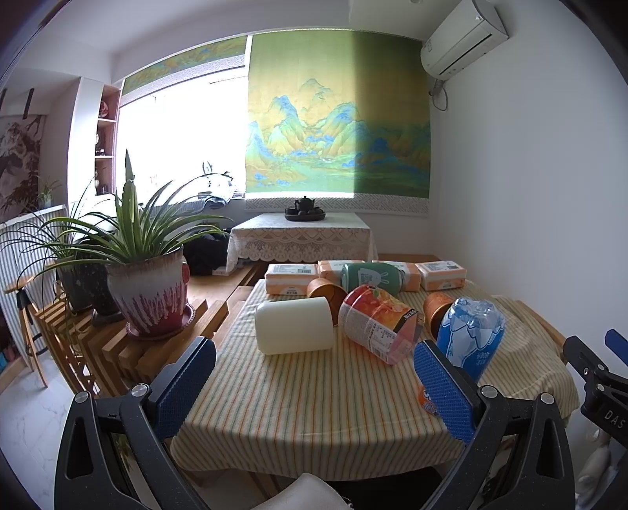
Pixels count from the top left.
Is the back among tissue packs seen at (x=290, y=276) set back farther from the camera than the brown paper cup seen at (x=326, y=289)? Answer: Yes
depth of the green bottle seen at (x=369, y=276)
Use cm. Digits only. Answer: 44.2
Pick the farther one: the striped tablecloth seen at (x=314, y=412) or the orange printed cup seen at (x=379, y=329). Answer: orange printed cup
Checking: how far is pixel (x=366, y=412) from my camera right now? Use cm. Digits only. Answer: 22.6
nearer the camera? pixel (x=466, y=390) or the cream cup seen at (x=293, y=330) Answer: pixel (x=466, y=390)
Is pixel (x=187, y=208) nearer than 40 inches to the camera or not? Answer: No
